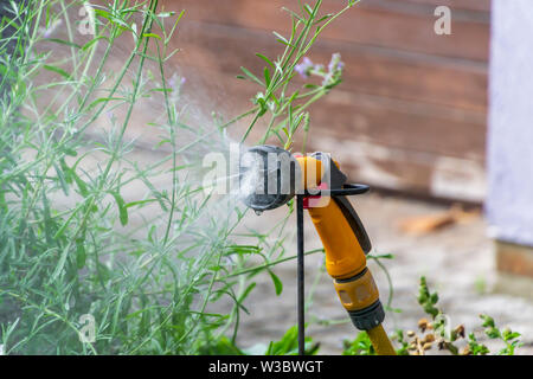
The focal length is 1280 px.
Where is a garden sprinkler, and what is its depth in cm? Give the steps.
Pixel: (329, 223)
Edge pixels: (265, 145), (393, 353)
Apparent span = sqrt((393 - 265)^2 + (353 - 145)^2) = 244 px
Actual span: about 25.8 cm
Depth = focal length * actual span / apparent span = 1280 * 25.8 / 244 = 135.3 cm
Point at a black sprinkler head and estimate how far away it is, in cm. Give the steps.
Pixel: (268, 177)
Edge pixels: (259, 211), (275, 146)
Apparent span = sqrt((275 - 259)^2 + (211 - 146)^2) = 67 px
Actual span: about 6.8 cm
Depth = focal length * actual span / apparent span = 1280 * 6.8 / 67 = 129.9 cm
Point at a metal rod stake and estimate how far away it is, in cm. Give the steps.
Pixel: (300, 276)
Edge pixels: (299, 196), (302, 354)
Apparent span = sqrt((302 - 299)^2 + (354 - 196)^2) = 158 px
Actual span: about 17.0 cm
Depth = focal length * actual span / apparent span = 1280 * 17.0 / 158 = 137.7 cm
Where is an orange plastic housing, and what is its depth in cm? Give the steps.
Pixel: (333, 227)
Edge pixels: (303, 156), (351, 276)
Apparent span = sqrt((351 - 303)^2 + (276 - 156)^2) = 129 px
Actual span: about 13.8 cm
Depth = focal length * actual span / apparent span = 1280 * 13.8 / 129 = 136.9 cm
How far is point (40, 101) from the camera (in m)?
1.525
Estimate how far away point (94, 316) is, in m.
1.476
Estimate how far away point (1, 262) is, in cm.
142.4
